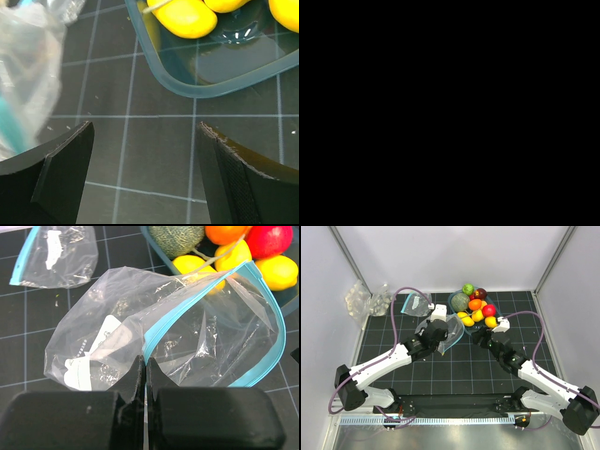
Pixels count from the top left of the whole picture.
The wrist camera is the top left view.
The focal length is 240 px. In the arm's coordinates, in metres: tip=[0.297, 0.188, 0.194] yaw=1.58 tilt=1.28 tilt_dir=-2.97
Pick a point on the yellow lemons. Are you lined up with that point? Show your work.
Yellow lemons: pixel (183, 14)
Where the gripper would land, going straight down: (213, 158)
Error right in the image ~ -0.009 m
Error up in the image ~ 0.186 m
Image right, in the arm's axes = (cos(yaw), sin(yaw)) = (cos(1.58), sin(1.58)) = (-0.009, 1.000)
Image up, in the arm's axes = (-sin(yaw), cos(yaw)) = (-1.000, -0.009)
Move = error right * image right + error up * image up = -0.009 * (-0.009, 1.000) + 0.186 * (-1.000, -0.009) = (-0.186, -0.011) m
Target = tip + move = (0.297, 0.188) + (-0.186, -0.011) = (0.111, 0.177) m
Length of the move = sqrt((-0.186)**2 + (-0.011)**2) = 0.186 m
Lined up (within 0.02 m)? 0.186 >= 0.02, so no
